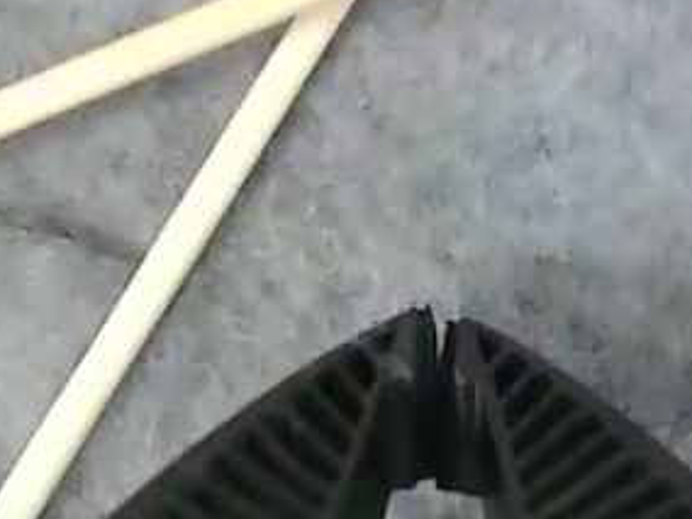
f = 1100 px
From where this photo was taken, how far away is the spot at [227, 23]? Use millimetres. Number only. 153
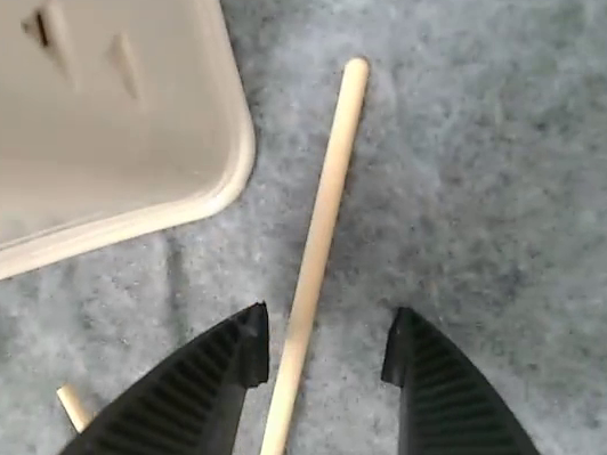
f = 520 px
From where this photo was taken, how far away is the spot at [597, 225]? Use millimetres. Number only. 108
